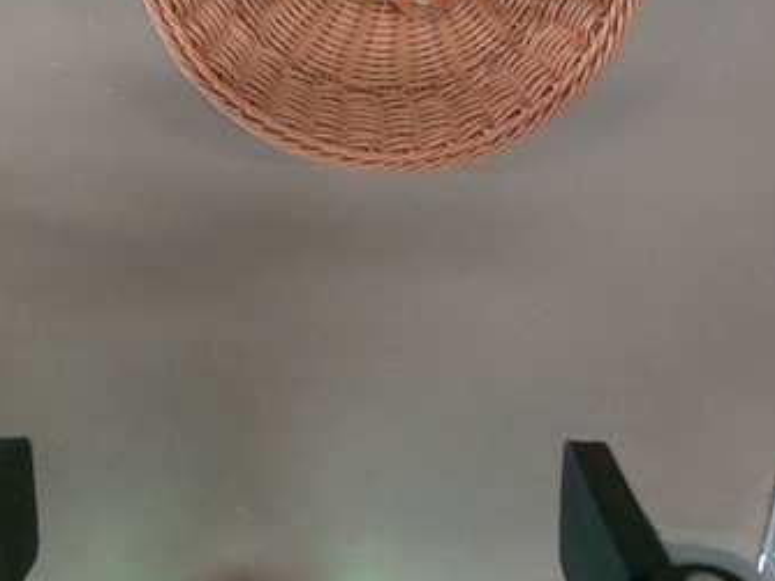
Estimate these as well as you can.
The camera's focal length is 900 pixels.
Operator: What would it take, sideways and vertically, for the arm to point at the basket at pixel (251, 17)? I need it in cm.
Robot: Left: 5.9 cm, then up: 7.8 cm.
Operator: Forward distance along the tool axis, fingertips to the basket? I need it in cm.
Robot: 40.4 cm.
